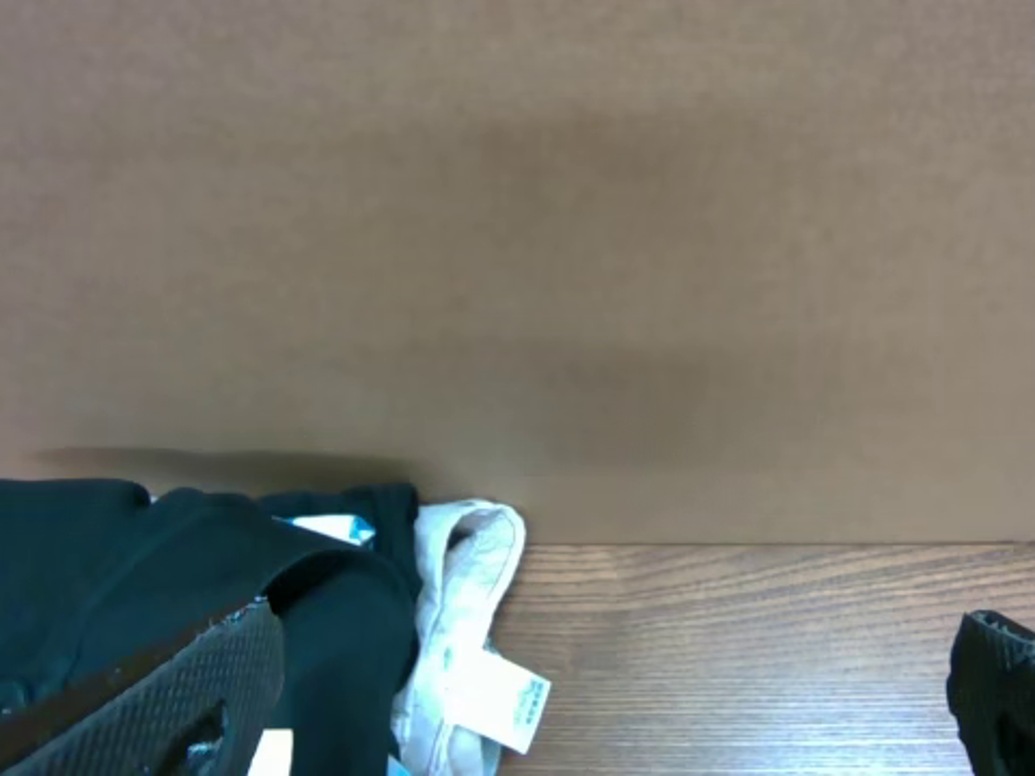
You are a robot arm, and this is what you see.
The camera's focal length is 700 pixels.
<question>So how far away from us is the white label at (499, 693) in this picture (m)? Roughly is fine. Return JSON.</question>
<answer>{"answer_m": 0.36}</answer>
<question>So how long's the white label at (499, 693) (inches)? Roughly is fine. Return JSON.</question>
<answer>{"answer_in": 2}</answer>
